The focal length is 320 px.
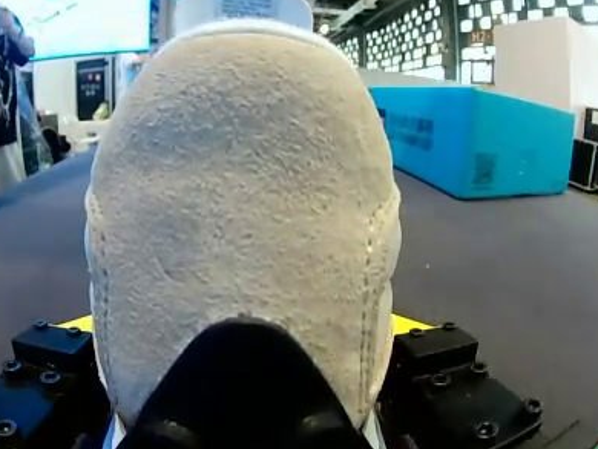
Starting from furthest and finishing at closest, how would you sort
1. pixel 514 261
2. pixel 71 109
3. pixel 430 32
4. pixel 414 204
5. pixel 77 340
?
1. pixel 430 32
2. pixel 71 109
3. pixel 414 204
4. pixel 514 261
5. pixel 77 340

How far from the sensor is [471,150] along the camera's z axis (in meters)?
0.361

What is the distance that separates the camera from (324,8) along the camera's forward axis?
614.6cm

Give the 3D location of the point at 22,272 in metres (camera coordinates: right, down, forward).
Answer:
(-0.194, 0.041, 0.166)

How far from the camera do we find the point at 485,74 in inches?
190.33

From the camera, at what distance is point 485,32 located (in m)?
4.535

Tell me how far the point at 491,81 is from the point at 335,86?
6.423 metres

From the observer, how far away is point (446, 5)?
5.037m

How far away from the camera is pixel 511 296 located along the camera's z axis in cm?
18.4

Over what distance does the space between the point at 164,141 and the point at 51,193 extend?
0.408 m

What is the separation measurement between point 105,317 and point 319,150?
0.052 meters

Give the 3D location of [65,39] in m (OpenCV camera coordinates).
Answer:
(-1.274, -1.024, 1.221)

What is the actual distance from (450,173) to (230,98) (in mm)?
407

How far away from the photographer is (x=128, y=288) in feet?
0.172

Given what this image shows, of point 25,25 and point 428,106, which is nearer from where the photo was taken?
point 428,106

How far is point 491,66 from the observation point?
183.77 inches

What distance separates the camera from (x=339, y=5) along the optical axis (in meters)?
6.121

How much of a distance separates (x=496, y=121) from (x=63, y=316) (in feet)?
1.573

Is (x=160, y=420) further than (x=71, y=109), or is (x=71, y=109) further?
(x=71, y=109)

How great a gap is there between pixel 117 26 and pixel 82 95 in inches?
113.23

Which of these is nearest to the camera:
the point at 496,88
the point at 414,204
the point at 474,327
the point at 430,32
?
the point at 474,327

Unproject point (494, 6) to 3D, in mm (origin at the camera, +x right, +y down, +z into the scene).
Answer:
(3842, -3751, 4127)

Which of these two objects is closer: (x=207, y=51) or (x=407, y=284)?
(x=207, y=51)
